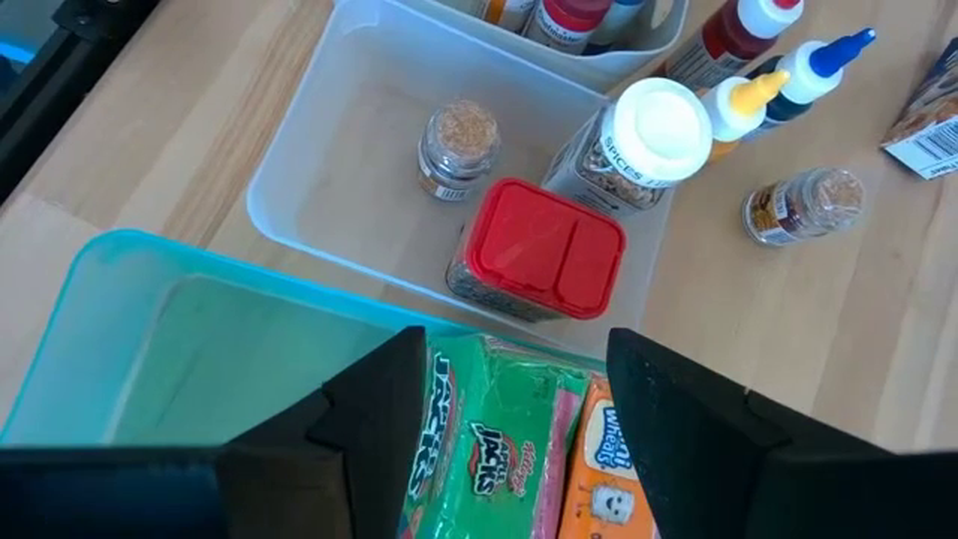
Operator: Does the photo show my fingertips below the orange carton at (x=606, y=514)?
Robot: no
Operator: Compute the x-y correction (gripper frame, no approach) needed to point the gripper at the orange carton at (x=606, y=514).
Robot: 3.0 cm right; 7.0 cm down
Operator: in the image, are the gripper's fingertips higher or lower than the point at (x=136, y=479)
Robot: higher
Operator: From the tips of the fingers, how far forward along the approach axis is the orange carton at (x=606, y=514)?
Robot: 1.9 cm
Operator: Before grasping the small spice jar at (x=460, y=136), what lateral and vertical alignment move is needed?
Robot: 1.8 cm left; 3.2 cm up
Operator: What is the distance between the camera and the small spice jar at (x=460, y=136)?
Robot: 23.2 cm
